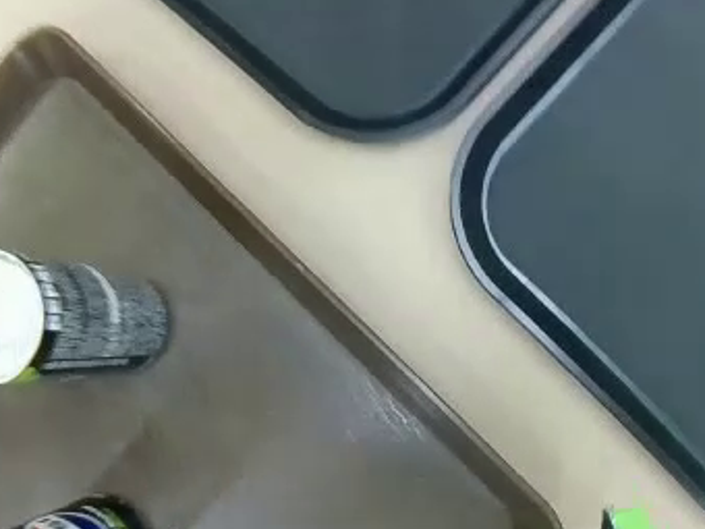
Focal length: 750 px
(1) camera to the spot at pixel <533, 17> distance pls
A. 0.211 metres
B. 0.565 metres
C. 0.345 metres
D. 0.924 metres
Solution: C
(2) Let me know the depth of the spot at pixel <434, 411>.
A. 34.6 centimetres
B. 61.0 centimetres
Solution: A
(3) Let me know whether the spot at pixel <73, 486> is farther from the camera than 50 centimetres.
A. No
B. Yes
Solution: A
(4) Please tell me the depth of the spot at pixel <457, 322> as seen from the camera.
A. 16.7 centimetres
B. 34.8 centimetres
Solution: B
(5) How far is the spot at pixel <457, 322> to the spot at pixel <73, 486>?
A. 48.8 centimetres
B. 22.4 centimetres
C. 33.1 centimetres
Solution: B
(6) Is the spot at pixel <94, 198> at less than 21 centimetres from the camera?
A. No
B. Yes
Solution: A
